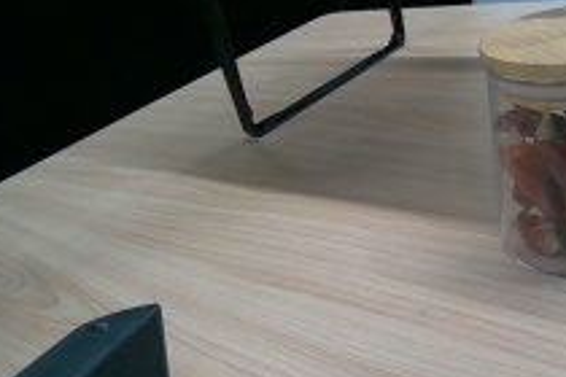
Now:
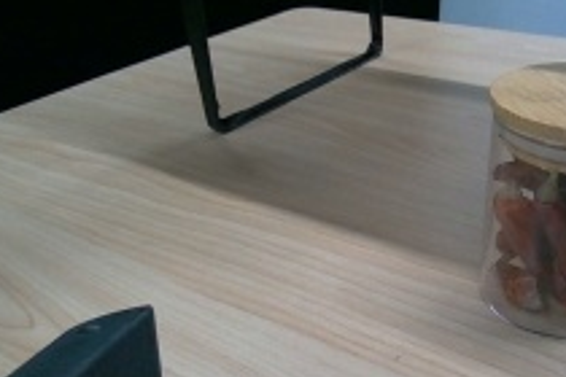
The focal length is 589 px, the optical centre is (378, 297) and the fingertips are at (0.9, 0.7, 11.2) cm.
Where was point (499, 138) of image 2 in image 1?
[496, 89]
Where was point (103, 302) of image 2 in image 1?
[157, 295]
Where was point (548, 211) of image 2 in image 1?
[548, 150]
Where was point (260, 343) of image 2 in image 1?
[296, 313]
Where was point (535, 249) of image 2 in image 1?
[546, 193]
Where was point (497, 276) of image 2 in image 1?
[518, 227]
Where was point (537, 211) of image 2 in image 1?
[539, 153]
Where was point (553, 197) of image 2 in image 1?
[550, 135]
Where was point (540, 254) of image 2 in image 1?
[552, 198]
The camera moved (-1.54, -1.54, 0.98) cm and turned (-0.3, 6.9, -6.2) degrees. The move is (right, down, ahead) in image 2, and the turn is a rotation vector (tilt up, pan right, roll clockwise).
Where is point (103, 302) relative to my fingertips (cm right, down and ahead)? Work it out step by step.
In image 1: (157, 295)
Lens distortion: small
Corrected for the turn = (157, 295) rotated by (0.3, -6.9, 6.2) degrees = (74, 263)
Parallax in y = 263 - 302 = -39 px
Pixels from centre = 263 - 297 = -34 px
Depth = (focal length * move down - pixels from centre * move ahead) / parallax = (589 * (-1.54) - (-34) * 0.98) / (-39) = (-907.06 - (-33.32)) / (-39) = -873.74 / (-39) = 22.4 cm
Right of the camera = (x - centre x) * depth / focal length = (103 - 378) * 22.4 / 589 = -10.5 cm
Down from the camera = (y - centre y) * depth / focal length = (302 - 297) * 22.4 / 589 = 0.2 cm
From the fingertips = (right, down, depth) - fingertips = (-10.5, 0.2, 22.4) - (0.9, 0.7, 11.2) = (-11.4, -0.5, 11.2) cm
Would closing now pinch that exact spot? no
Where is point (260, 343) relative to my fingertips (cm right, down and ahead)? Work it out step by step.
In image 1: (296, 313)
Lens distortion: small
Corrected for the turn = (296, 313) rotated by (0.3, -6.9, 6.2) degrees = (221, 297)
Parallax in y = 297 - 343 = -46 px
Pixels from centre = 297 - 297 = 0 px
Depth = (focal length * move down - pixels from centre * move ahead) / parallax = (589 * (-1.54) - 0 * 0.98) / (-46) = (-907.06 - 0) / (-46) = -907.06 / (-46) = 19.7 cm
Right of the camera = (x - centre x) * depth / focal length = (260 - 378) * 19.7 / 589 = -3.9 cm
Down from the camera = (y - centre y) * depth / focal length = (343 - 297) * 19.7 / 589 = 1.5 cm
From the fingertips = (right, down, depth) - fingertips = (-3.9, 1.5, 19.7) - (0.9, 0.7, 11.2) = (-4.8, 0.8, 8.5) cm
Would closing now pinch that exact spot? no
